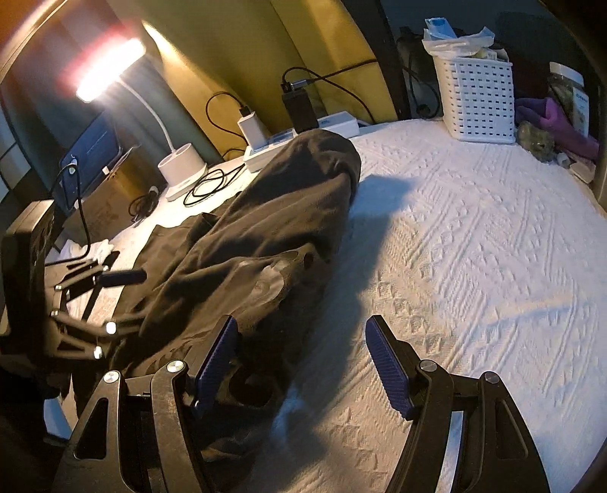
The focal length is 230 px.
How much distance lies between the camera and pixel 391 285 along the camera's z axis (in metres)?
0.15

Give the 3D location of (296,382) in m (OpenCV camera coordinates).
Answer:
(-0.003, 0.078, 0.132)

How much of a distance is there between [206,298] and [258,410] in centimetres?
8.7

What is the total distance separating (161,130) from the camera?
37.2cm

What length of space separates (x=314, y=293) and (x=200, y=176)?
0.38 m

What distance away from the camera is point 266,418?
0.12 metres

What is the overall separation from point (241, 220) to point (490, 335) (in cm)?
19.6

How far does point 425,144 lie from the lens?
0.24 m

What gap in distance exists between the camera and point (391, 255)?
166 mm

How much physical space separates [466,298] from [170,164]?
0.52 metres

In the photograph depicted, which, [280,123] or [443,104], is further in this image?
[280,123]

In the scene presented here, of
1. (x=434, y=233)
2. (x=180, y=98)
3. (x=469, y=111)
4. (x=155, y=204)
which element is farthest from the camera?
(x=155, y=204)

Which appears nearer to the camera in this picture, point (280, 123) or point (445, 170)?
point (445, 170)

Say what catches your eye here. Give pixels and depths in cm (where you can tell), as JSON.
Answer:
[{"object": "white textured bed cover", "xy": [474, 246], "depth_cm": 13.9}, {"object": "white perforated plastic basket", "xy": [476, 102]}]

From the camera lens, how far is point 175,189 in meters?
0.42

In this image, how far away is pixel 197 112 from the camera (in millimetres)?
343

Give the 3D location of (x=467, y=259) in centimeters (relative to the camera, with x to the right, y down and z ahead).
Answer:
(11.9, 0.1, 13.7)

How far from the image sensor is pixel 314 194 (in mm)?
182
